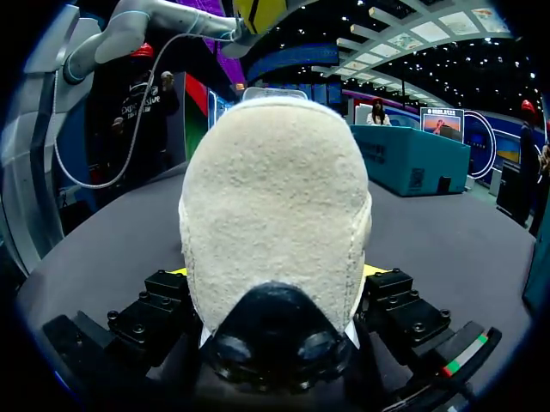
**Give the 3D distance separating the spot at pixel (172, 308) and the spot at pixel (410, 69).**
8.29 meters.

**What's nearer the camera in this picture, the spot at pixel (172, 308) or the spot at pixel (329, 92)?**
The spot at pixel (172, 308).

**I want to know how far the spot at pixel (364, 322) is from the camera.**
0.07 meters.

